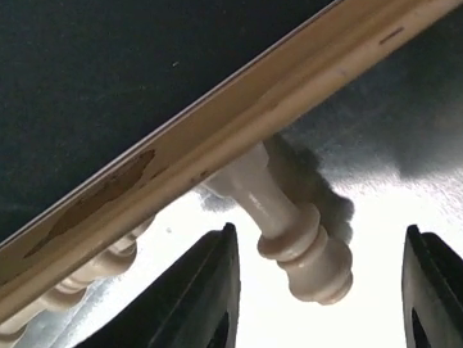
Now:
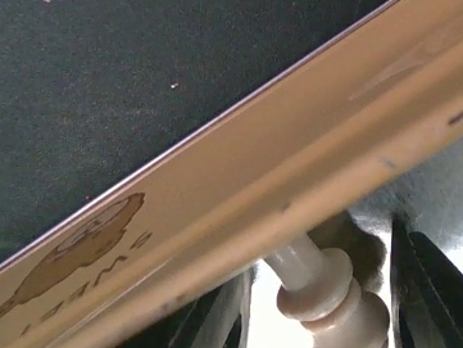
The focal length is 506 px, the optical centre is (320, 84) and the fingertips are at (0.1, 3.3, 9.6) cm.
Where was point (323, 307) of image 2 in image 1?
[295, 248]
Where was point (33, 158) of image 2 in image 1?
[54, 130]
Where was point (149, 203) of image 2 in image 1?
[160, 153]
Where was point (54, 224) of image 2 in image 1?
[72, 188]
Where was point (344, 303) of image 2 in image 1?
[313, 245]
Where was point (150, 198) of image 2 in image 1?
[161, 150]
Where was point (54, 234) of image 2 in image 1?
[72, 196]
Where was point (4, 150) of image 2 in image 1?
[28, 124]
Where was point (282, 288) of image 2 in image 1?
[262, 236]
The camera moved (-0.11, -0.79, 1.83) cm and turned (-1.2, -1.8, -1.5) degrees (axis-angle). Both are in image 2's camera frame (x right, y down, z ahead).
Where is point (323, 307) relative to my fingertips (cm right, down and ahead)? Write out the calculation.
Same point in image 1: (295, 248)
Lens distortion: small
With the camera's turn undone = (295, 248) rotated by (1.2, 1.8, 1.5) degrees = (307, 236)
Parallax in y = 236 - 307 = -71 px
Pixels from centre = 236 - 84 = 152 px
Depth = (focal length * move down - pixels from centre * move ahead) / parallax = (506 * (-0.79) - 152 * 1.83) / (-71) = (-399.74 - 278.16) / (-71) = -677.9 / (-71) = 9.5 cm
Right of the camera = (x - centre x) * depth / focal length = (323 - 320) * 9.5 / 506 = 0.1 cm
Down from the camera = (y - centre y) * depth / focal length = (307 - 84) * 9.5 / 506 = 4.2 cm
Offset = (right, down, depth) - fingertips = (0.1, 4.2, 9.5) - (0.1, 3.3, 9.6) = (0.0, 0.9, -0.1) cm
Between the fingers? yes
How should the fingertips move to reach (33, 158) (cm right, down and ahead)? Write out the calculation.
Same point in image 1: (54, 130)
Lens distortion: small
With the camera's turn undone = (54, 130) rotated by (1.2, 1.8, 1.5) degrees = (73, 112)
Parallax in y = 112 - 158 = -46 px
Pixels from centre = 112 - 84 = 28 px
Depth = (focal length * move down - pixels from centre * move ahead) / parallax = (506 * (-0.79) - 28 * 1.83) / (-46) = (-399.74 - 51.24) / (-46) = -450.98 / (-46) = 9.8 cm
Right of the camera = (x - centre x) * depth / focal length = (33 - 320) * 9.8 / 506 = -5.6 cm
Down from the camera = (y - centre y) * depth / focal length = (158 - 84) * 9.8 / 506 = 1.4 cm
Offset = (right, down, depth) - fingertips = (-5.6, 1.4, 9.8) - (0.1, 3.3, 9.6) = (-5.7, -1.9, 0.2) cm
Between the fingers? no
